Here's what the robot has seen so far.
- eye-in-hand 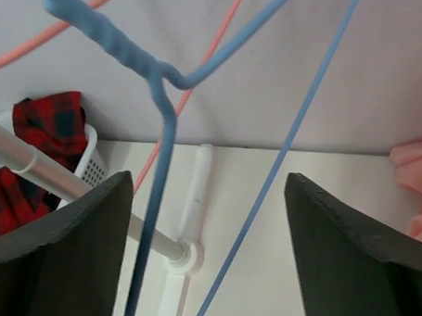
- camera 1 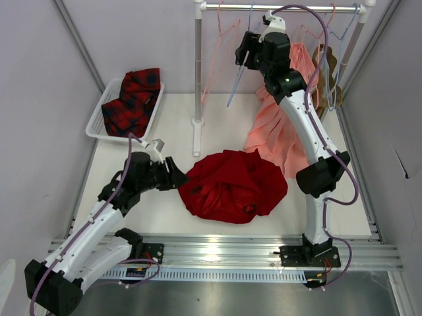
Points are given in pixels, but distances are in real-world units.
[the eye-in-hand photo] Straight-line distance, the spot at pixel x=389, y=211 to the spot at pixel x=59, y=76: 51.0 centimeters.
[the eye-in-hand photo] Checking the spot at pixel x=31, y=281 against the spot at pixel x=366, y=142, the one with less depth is the spot at pixel x=31, y=281.
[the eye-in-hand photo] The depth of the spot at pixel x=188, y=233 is 55.2 centimeters.
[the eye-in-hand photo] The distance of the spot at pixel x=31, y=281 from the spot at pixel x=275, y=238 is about 48.3 centimeters.
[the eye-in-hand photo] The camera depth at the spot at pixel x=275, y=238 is 52.2 centimeters.
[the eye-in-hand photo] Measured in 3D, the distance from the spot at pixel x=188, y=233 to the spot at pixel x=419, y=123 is 35.7 centimeters.
